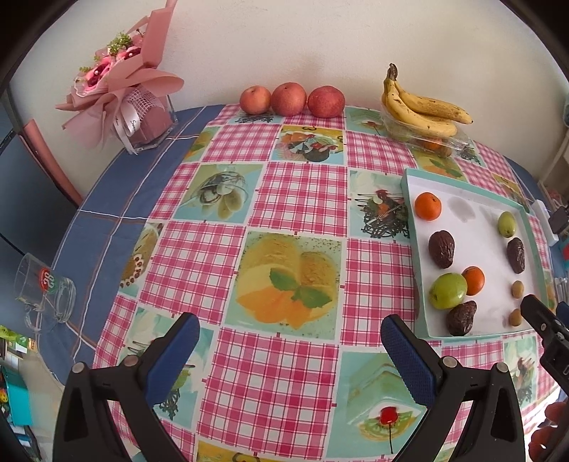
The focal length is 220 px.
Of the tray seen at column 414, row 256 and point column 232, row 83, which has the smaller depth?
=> the tray seen at column 414, row 256
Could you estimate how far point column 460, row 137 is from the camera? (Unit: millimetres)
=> 292 mm
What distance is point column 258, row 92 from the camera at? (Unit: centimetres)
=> 37.2 cm
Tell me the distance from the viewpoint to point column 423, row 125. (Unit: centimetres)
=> 28.4 cm
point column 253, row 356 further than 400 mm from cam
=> nope
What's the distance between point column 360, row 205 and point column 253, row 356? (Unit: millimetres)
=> 226 mm
